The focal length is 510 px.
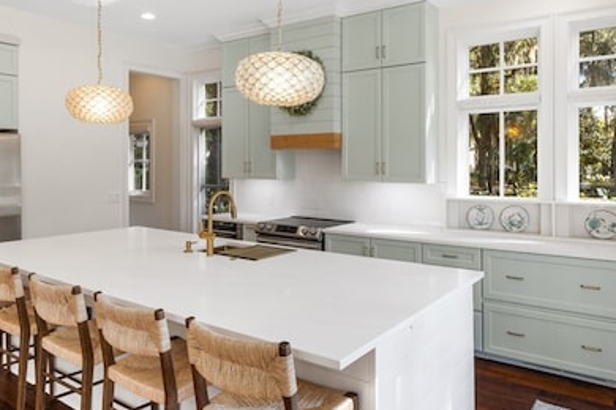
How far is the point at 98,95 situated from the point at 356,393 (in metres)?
2.48

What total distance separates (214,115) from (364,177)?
2.53 metres

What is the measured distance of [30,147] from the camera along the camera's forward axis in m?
4.68

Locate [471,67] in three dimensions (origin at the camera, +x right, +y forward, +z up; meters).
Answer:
(1.41, 4.52, 1.21)

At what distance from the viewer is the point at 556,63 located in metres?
4.04

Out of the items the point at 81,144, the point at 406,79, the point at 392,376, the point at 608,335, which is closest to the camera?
the point at 392,376

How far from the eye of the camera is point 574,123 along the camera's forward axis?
4074 mm

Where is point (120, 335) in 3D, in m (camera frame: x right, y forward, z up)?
(-0.68, 1.82, -0.47)

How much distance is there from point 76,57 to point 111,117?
2.20 meters

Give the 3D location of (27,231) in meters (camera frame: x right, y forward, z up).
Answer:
(-2.70, 4.70, -0.25)

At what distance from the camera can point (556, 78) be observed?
160 inches

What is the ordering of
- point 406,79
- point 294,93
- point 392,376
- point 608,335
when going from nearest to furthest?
1. point 392,376
2. point 294,93
3. point 608,335
4. point 406,79

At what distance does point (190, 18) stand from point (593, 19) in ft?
11.2

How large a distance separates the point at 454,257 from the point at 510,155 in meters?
1.08

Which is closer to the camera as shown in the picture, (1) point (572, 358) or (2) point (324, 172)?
(1) point (572, 358)

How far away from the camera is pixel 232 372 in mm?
1552

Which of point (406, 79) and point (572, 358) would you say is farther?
point (406, 79)

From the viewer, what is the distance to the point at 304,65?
2504 mm

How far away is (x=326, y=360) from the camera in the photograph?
5.00 ft

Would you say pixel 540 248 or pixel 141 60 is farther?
pixel 141 60

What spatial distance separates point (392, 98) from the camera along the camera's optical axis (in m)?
4.42

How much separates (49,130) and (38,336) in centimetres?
308

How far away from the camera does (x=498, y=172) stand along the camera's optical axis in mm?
4445
